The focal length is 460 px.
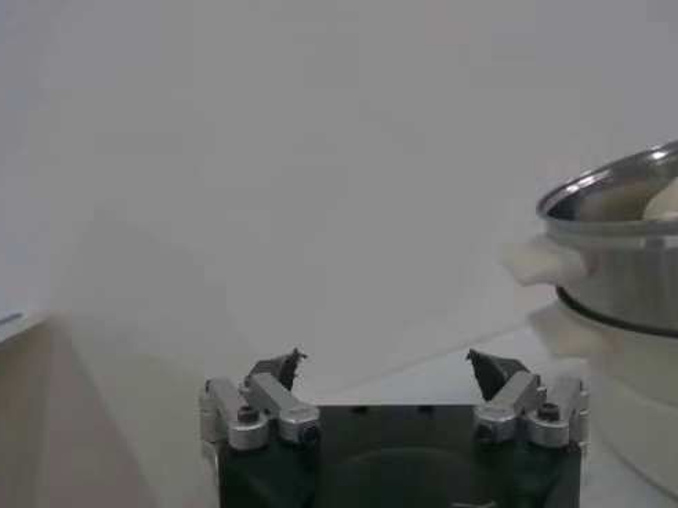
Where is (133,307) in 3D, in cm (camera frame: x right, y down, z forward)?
(-28.5, 7.4, 64.2)

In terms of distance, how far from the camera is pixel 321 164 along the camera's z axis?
616 millimetres

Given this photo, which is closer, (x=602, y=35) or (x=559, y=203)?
(x=559, y=203)

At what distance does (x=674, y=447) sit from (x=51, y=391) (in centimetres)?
73.8

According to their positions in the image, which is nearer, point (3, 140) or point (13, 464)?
point (3, 140)

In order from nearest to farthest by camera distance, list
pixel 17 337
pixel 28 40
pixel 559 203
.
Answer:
pixel 559 203, pixel 28 40, pixel 17 337

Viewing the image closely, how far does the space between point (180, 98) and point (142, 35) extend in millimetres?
85

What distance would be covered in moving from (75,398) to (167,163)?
366 millimetres

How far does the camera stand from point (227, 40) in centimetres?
58.2

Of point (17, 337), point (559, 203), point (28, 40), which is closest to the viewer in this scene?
point (559, 203)

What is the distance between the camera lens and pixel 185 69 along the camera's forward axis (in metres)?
0.586

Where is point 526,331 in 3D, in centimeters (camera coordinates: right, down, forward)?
(27.4, 11.3, 64.9)

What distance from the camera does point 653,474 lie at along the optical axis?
12.09 inches

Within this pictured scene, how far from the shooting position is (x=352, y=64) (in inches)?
23.36

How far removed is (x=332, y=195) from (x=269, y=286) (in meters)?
0.154

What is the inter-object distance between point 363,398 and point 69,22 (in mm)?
608

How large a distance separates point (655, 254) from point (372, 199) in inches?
16.02

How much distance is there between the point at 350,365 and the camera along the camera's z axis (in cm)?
67.4

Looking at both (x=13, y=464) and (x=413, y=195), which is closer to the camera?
(x=413, y=195)

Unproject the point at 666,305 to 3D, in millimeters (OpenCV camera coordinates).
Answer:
(192, 30, 256)

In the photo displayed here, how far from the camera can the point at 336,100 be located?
1.972ft

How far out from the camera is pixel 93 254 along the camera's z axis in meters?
0.625

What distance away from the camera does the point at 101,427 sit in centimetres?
67.7
